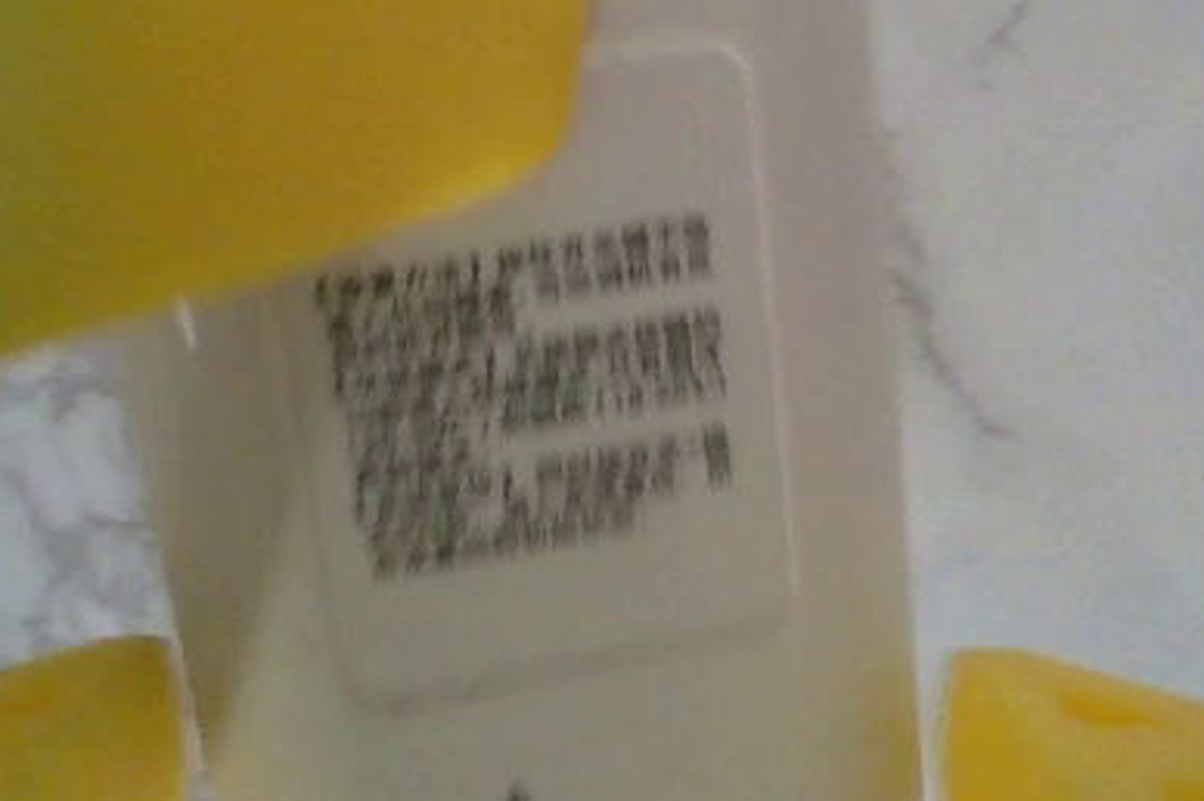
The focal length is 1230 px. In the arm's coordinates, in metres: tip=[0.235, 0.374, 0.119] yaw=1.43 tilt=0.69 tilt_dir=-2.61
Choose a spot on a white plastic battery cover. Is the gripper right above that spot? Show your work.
White plastic battery cover: at (525, 488)
Spot straight below the gripper: (562, 705)
Offset right in the picture ~ 0.006 m (measured parallel to the ground, though from here the point appears left of the landing spot)
Offset up in the picture ~ 0.018 m
Picture right, in the arm's axes = (cos(yaw), sin(yaw)) = (cos(1.43), sin(1.43)) = (0.140, 0.990)
Picture up, in the arm's axes = (-sin(yaw), cos(yaw)) = (-0.990, 0.140)
Move = offset right * picture right + offset up * picture up = 0.006 * (0.140, 0.990) + 0.018 * (-0.990, 0.140) = (-0.017, 0.008) m
Goal = tip + move = (0.235, 0.374) + (-0.017, 0.008) = (0.218, 0.382) m
Length of the move = sqrt((-0.017)**2 + 0.008**2) = 0.019 m
Lined up (within 0.02 m)? 0.019 < 0.02, so yes
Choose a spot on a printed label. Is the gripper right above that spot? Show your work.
Printed label: at (538, 386)
Spot straight below the gripper: (562, 705)
Offset right in the picture ~ 0.007 m
Offset up in the picture ~ 0.024 m
Picture right, in the arm's axes = (cos(yaw), sin(yaw)) = (cos(1.43), sin(1.43)) = (0.140, 0.990)
Picture up, in the arm's axes = (-sin(yaw), cos(yaw)) = (-0.990, 0.140)
Move = offset right * picture right + offset up * picture up = 0.007 * (0.140, 0.990) + 0.024 * (-0.990, 0.140) = (-0.023, 0.010) m
Goal = tip + move = (0.235, 0.374) + (-0.023, 0.010) = (0.212, 0.384) m
Length of the move = sqrt((-0.023)**2 + 0.010**2) = 0.025 m
Lined up (within 0.02 m)? 0.025 >= 0.02, so no
